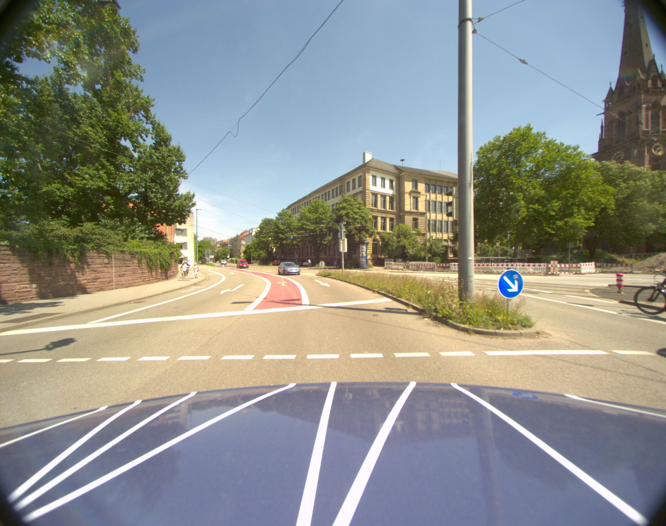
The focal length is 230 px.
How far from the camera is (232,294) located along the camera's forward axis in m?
12.7

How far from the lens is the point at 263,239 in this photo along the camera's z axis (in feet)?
238

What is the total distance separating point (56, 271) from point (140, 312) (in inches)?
235

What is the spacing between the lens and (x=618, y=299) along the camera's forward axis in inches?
368

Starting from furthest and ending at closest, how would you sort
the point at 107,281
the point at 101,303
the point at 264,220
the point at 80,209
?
the point at 264,220
the point at 80,209
the point at 107,281
the point at 101,303

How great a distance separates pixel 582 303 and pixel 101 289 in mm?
22124

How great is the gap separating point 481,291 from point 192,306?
43.3 feet

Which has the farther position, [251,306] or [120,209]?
[120,209]

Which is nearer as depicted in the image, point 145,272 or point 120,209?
point 145,272

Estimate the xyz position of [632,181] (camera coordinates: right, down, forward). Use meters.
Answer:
(41.58, -11.75, 32.59)

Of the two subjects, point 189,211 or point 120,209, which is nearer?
point 120,209

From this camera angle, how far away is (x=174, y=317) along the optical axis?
299 inches

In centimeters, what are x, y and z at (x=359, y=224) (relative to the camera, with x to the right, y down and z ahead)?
(389, -632, 3600)

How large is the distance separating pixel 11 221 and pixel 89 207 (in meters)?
7.82

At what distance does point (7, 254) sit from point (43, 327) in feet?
16.8

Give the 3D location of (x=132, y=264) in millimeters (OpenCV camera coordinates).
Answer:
(-13099, -79, 15157)

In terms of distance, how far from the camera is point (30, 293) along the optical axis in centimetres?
974

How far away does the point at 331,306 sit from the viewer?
8433 mm

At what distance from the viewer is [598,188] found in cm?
3024

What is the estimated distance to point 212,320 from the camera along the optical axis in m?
6.99

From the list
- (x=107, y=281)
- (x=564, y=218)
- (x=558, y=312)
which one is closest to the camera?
(x=558, y=312)

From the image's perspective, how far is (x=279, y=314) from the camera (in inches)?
295

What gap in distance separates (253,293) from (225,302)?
8.15 ft
